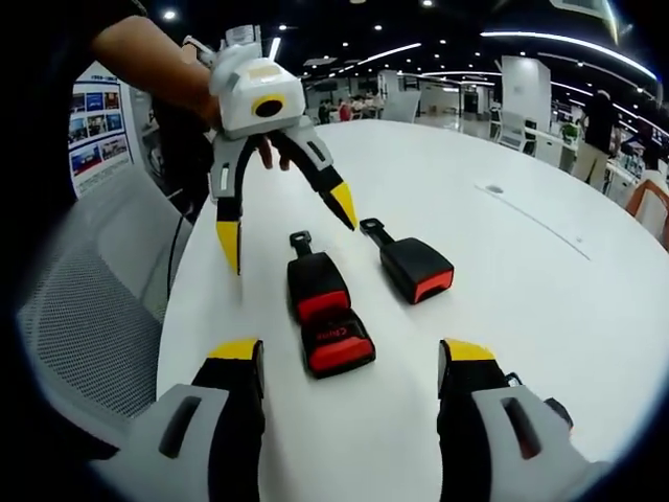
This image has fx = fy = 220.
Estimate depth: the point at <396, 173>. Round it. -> 48 centimeters
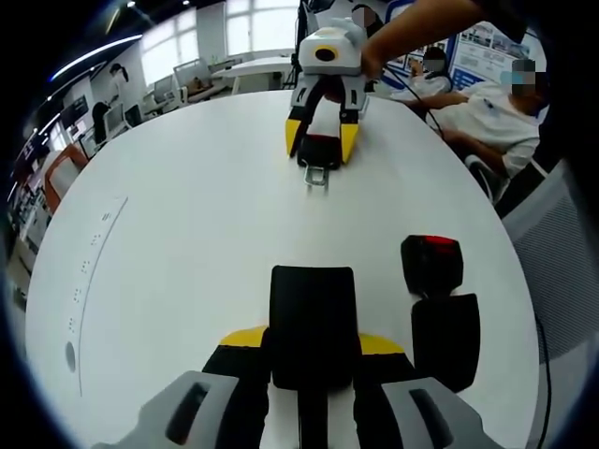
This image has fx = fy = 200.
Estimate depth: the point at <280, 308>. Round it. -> 10 centimeters
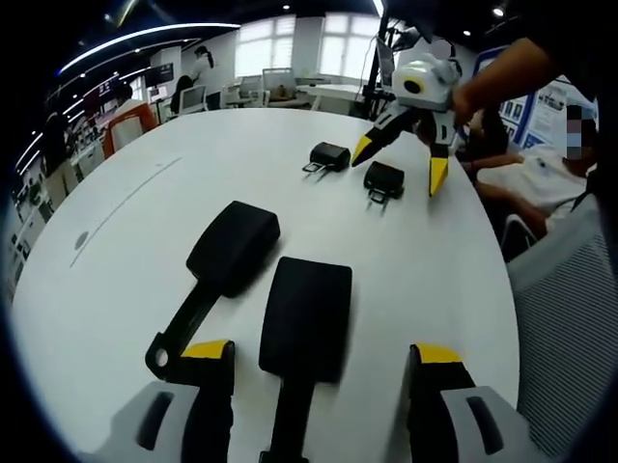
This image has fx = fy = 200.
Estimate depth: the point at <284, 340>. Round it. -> 11 centimeters
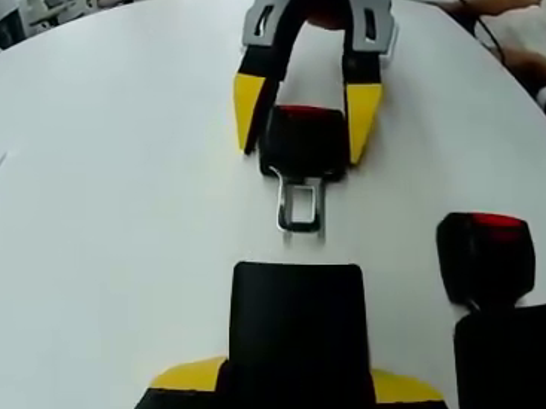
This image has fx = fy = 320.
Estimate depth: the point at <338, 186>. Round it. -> 18 centimeters
